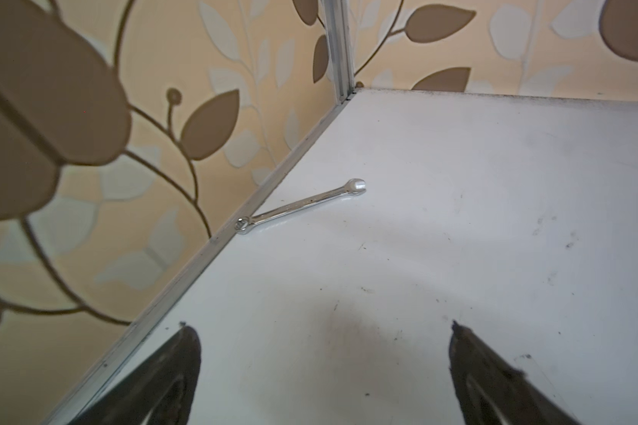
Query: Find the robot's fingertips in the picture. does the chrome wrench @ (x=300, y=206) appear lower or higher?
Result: The chrome wrench @ (x=300, y=206) is higher in the picture.
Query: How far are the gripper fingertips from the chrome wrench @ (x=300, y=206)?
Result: My estimate: 0.229 m.
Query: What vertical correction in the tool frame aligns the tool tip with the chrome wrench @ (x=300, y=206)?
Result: It's 0.069 m down in the gripper's frame.
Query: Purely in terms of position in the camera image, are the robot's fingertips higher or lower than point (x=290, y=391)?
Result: In the camera image, the robot's fingertips appear higher than point (x=290, y=391).
